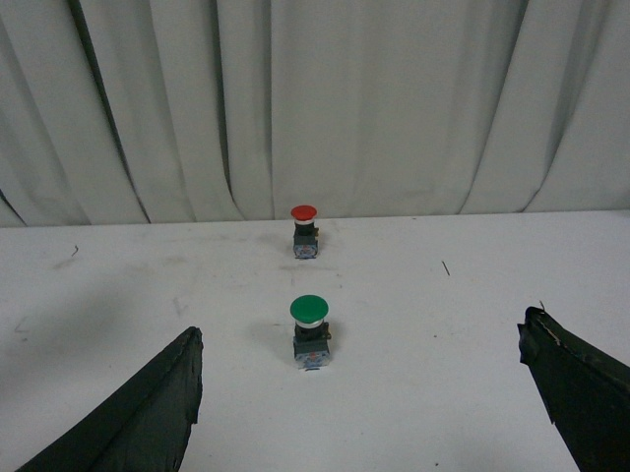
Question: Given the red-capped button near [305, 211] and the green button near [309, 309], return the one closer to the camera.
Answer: green button

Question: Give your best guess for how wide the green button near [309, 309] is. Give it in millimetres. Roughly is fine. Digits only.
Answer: 38

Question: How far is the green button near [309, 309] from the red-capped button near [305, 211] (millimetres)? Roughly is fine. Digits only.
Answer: 221

